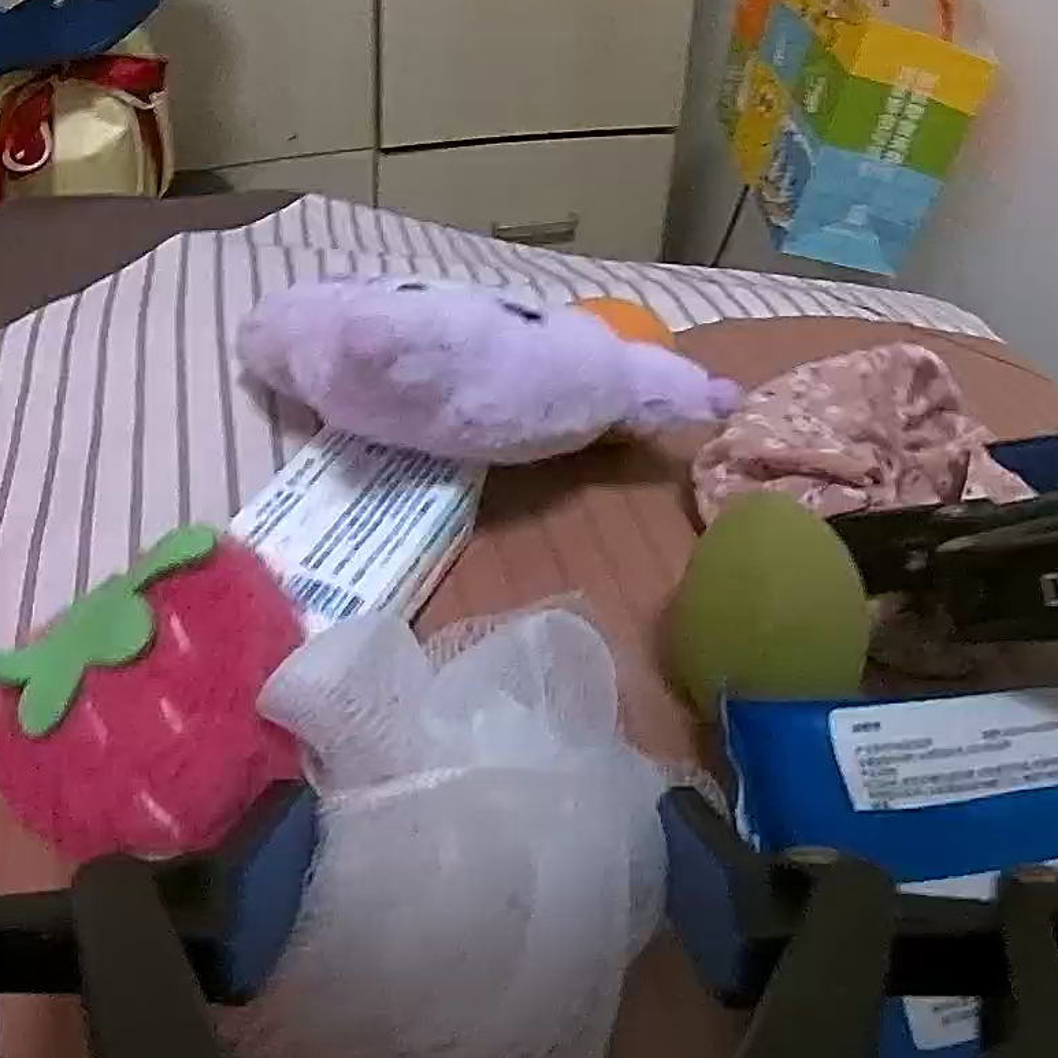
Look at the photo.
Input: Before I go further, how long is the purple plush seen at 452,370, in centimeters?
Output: 12.6cm.
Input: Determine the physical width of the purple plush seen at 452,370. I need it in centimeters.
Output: 3.7cm.
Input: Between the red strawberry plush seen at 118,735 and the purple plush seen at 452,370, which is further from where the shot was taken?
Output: The purple plush.
